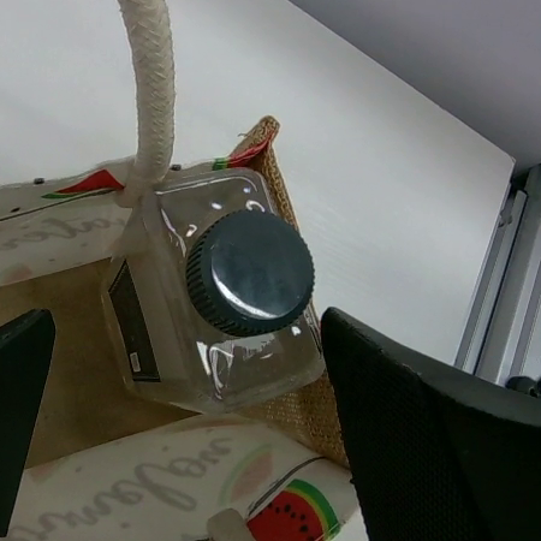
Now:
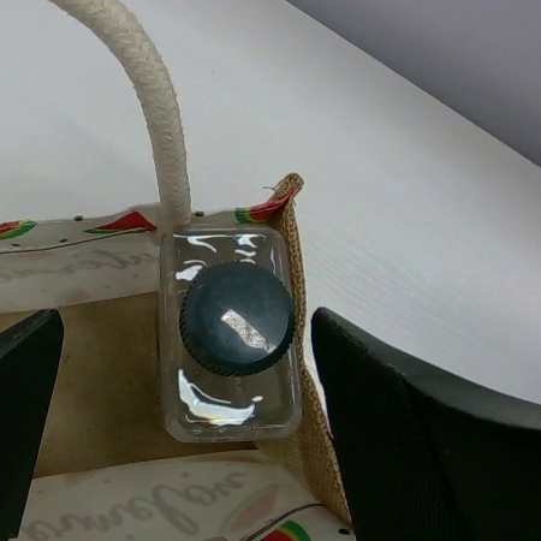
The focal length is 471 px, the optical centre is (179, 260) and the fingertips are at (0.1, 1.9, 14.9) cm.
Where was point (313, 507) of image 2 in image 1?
[315, 462]
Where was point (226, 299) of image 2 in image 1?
[242, 254]
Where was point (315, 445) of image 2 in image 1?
[321, 397]
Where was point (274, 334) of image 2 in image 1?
[297, 286]
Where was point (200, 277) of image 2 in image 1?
[209, 232]
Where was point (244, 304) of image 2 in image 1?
[262, 257]
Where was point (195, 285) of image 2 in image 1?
[206, 241]
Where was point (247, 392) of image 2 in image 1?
[262, 352]
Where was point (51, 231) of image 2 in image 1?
[3, 199]
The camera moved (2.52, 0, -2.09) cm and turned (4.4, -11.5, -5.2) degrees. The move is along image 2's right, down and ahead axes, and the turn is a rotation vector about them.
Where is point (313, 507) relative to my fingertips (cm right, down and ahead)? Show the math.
Match in image 1: (315, 462)
Lens distortion: small
Without the rotation = (315, 462) rotated by (-4.4, 11.5, 5.2) degrees = (409, 543)
Shift in x = 409 − 313 = 96 px
Pixels from centre = 409 − 179 = 230 px
Depth = (focal length × move right − pixels from centre × move ahead) / shift = (471 × 2.52 − 230 × (-2.09)) / 96 = (1186.92 − (-480.7)) / 96 = 1667.62 / 96 = 17.4 cm
Right of the camera = (x − centre x) × depth / focal length = (313 − 179) × 17.4 / 471 = 5.0 cm
Down from the camera = (y − centre y) × depth / focal length = (507 − 260) × 17.4 / 471 = 9.1 cm
Offset = (right, down, depth) − fingertips = (5.0, 9.1, 17.4) − (0.1, 1.9, 14.9) = (4.9, 7.2, 2.5) cm
Is that point where the fingertips would close? no
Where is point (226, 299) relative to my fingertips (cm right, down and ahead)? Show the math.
Match in image 1: (242, 254)
Lens distortion: small
Without the rotation = (242, 254) rotated by (-4.4, 11.5, 5.2) degrees = (341, 301)
Shift in x = 341 − 226 = 115 px
Pixels from centre = 341 − 179 = 162 px
Depth = (focal length × move right − pixels from centre × move ahead) / shift = (471 × 2.52 − 162 × (-2.09)) / 115 = (1186.92 − (-338.58)) / 115 = 1525.5 / 115 = 13.3 cm
Right of the camera = (x − centre x) × depth / focal length = (226 − 179) × 13.3 / 471 = 1.3 cm
Down from the camera = (y − centre y) × depth / focal length = (299 − 260) × 13.3 / 471 = 1.1 cm
Offset = (right, down, depth) − fingertips = (1.3, 1.1, 13.3) − (0.1, 1.9, 14.9) = (1.2, -0.8, -1.6) cm
Is that point where the fingertips would close? maybe
